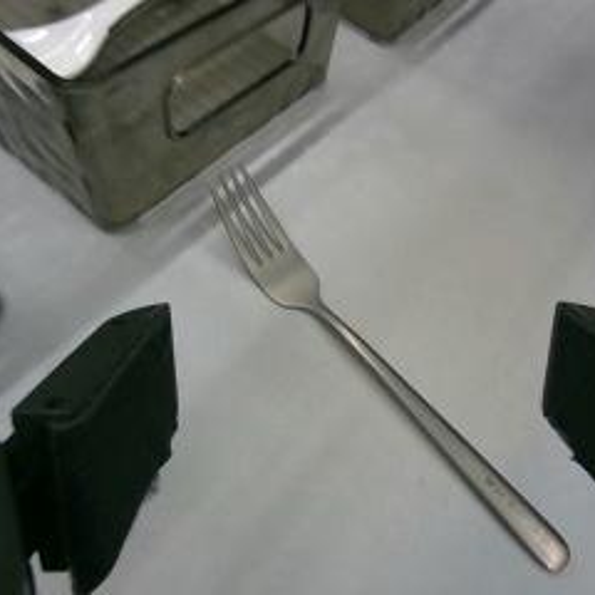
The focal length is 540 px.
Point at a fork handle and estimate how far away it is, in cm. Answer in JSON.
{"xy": [529, 526], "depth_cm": 19.1}
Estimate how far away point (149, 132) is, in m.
0.20
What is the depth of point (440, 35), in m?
0.33
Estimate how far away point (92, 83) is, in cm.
16.0
